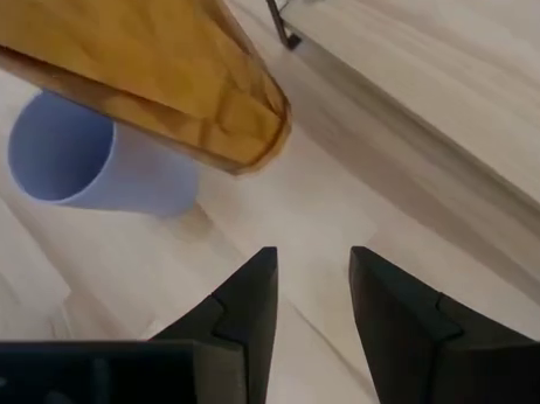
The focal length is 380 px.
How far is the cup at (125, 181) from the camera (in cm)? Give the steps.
Physical span ≈ 13.9 cm
Endpoints: (11, 132), (187, 209)
Apparent span = sqrt((187 - 11)^2 + (209 - 132)^2) = 192 px
Depth = focal length * physical span / apparent span = 380 * 13.9 / 192 = 27.5 cm
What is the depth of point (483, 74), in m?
0.26
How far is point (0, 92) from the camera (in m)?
0.41
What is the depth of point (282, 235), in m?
0.32
